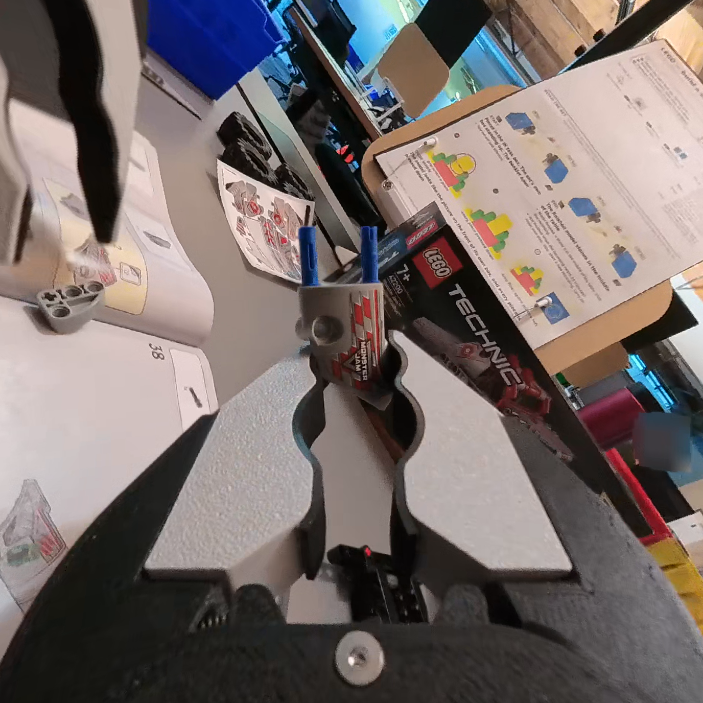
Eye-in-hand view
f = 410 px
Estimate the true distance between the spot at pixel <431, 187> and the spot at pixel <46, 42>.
39.8 cm

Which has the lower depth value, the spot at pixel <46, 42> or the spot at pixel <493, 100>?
the spot at pixel <46, 42>

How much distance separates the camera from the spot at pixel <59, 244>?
17.2 cm

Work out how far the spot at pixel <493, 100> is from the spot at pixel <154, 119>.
39.1 cm

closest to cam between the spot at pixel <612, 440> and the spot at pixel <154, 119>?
the spot at pixel <154, 119>

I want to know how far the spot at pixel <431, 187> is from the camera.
48.1 cm

